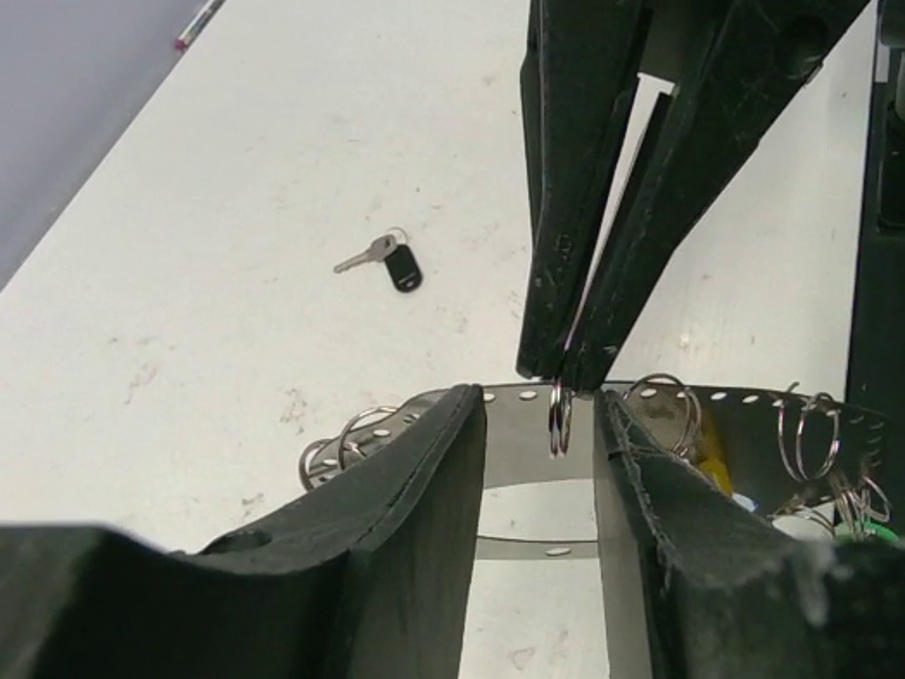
Aligning the TCP with the black key at (394, 261) requires a shift to the left.
To be level with the black key at (394, 261), the gripper must still advance 0.304 metres.
